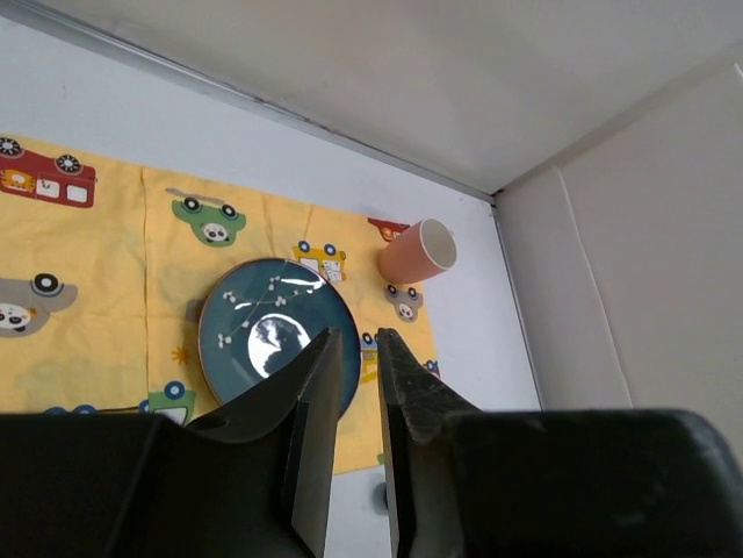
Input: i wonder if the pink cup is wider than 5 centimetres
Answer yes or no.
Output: Yes
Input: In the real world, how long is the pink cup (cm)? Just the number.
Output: 12.2
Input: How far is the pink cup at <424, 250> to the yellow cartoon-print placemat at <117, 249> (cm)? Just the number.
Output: 37.3
